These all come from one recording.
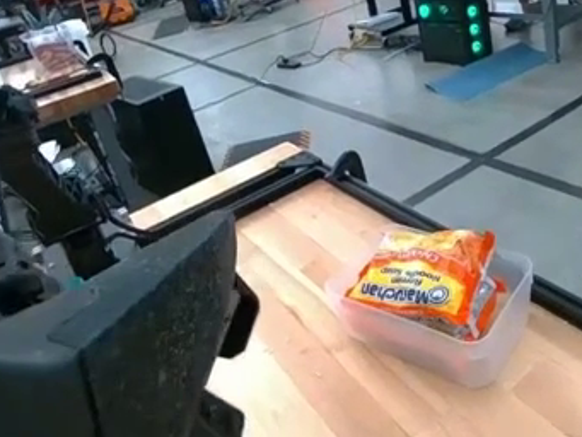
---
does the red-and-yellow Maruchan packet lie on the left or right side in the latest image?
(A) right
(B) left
(A) right
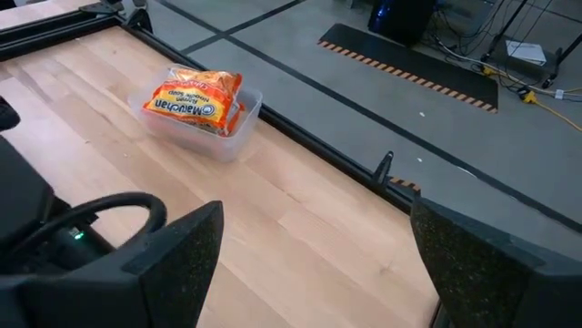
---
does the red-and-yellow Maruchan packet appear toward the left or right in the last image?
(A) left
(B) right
(A) left
